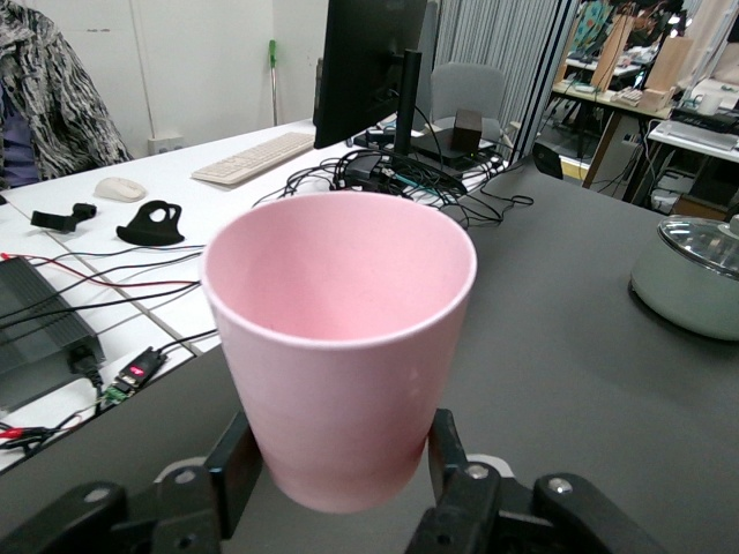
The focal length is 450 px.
- quick one: does the pot at pixel (x=686, y=270) move right or left to get to the pink cup?
- Left
- Would the gripper, opening to 14 centimetres, be wide enough for the pink cup?
- Yep
- relative to the camera, is the pot at pixel (x=686, y=270) farther or closer than the pink cup?
- Farther
